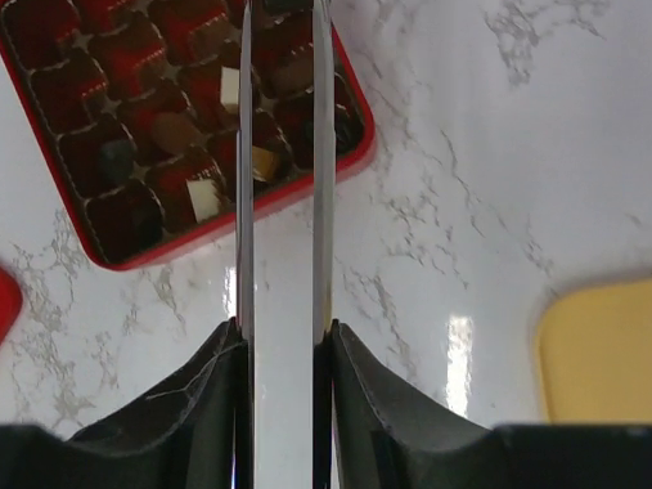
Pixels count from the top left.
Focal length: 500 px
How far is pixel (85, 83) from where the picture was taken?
about 32.6 centimeters
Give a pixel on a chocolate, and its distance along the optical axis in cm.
(205, 197), 30.9 centimeters
